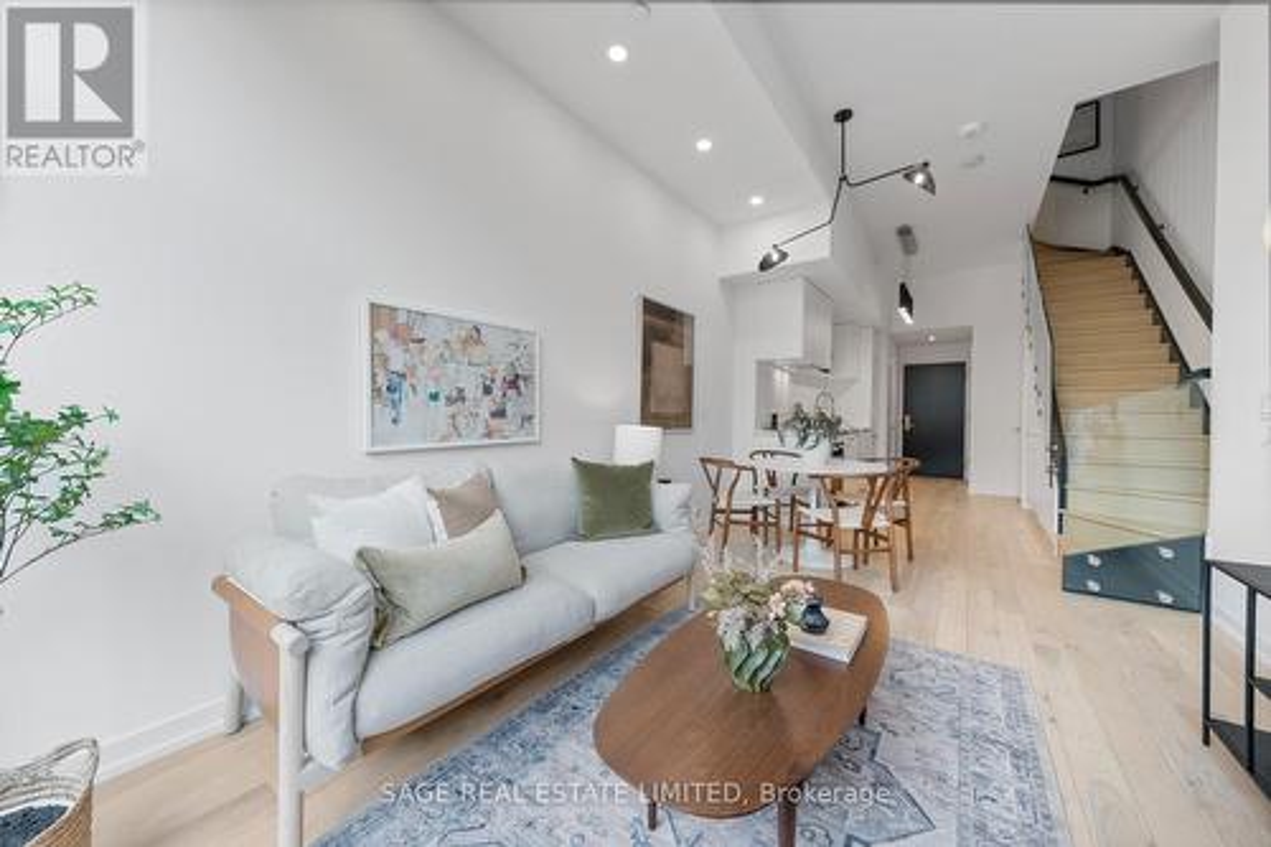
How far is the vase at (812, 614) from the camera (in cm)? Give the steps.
Opposite edges: (814, 597), (814, 635)
Physical size ≈ 12.2 cm
Size in the image = 635 - 597 = 38 px
Focal length ≈ 490 px
Distance = focal length × physical size / size in the image = 490 × 12.2 / 38 = 157.3 cm
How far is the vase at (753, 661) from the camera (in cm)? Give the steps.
Opposite edges: (723, 648), (790, 648)
Physical size ≈ 17.6 cm
Size in the image = 790 - 723 = 67 px
Distance = focal length × physical size / size in the image = 490 × 17.6 / 67 = 128.7 cm
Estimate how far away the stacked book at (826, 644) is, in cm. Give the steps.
Opposite edges: (791, 629), (857, 650)
Physical size ≈ 21.9 cm
Size in the image = √((857 - 791)² + (650 - 629)²) = 69 px
Distance = focal length × physical size / size in the image = 490 × 21.9 / 69 = 155.5 cm
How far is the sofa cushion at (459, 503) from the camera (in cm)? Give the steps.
Opposite edges: (439, 514), (497, 492)
Physical size ≈ 24.5 cm
Size in the image = √((497 - 439)² + (514 - 492)²) = 62 px
Distance = focal length × physical size / size in the image = 490 × 24.5 / 62 = 193.6 cm
